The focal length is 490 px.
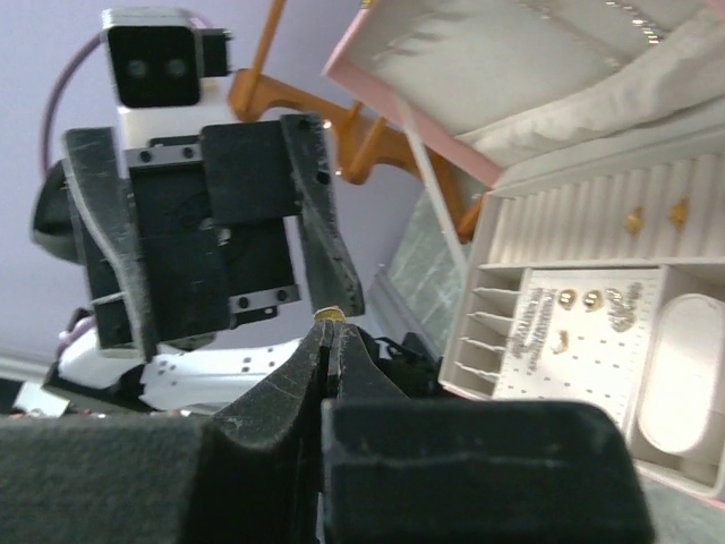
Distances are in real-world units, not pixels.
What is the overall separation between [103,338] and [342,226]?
0.585 meters

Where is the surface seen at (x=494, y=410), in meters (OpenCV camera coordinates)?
(0.009, 0.010, 0.034)

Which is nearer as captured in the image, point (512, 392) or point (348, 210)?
point (512, 392)

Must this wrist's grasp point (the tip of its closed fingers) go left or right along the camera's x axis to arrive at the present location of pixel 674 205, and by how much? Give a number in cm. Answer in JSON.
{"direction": "right", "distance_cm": 17.6}

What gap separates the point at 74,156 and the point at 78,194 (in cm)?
1.8

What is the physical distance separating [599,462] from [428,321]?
0.599m

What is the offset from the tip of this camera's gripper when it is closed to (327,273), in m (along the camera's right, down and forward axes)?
(-0.007, -0.017, 0.051)

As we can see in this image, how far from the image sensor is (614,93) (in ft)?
0.860

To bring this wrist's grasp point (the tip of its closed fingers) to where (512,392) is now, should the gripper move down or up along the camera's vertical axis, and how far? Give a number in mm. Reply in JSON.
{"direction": "down", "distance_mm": 61}

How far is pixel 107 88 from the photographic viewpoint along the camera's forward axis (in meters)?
0.608

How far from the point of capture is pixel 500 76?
0.308 meters

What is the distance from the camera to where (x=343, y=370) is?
10.0cm

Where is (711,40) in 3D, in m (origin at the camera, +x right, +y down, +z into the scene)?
(0.153, -0.101, 0.214)

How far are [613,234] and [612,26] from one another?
11.8 centimetres

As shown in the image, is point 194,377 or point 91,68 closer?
point 194,377

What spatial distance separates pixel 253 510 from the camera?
0.047m

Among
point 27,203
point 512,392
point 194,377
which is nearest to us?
point 512,392

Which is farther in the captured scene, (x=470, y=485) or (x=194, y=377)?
(x=194, y=377)

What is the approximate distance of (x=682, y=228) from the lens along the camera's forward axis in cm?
25.8

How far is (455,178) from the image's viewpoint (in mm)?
635

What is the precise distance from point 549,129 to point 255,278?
8.18 inches

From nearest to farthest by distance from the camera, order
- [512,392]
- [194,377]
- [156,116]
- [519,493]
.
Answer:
1. [519,493]
2. [156,116]
3. [512,392]
4. [194,377]

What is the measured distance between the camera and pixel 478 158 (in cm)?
40.5

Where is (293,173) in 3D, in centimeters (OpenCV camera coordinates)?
(-3.3, -4.7, 23.5)

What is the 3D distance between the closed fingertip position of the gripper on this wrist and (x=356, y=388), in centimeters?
6.0

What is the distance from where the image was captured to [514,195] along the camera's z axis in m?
0.399

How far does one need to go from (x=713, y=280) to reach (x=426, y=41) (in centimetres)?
21.1
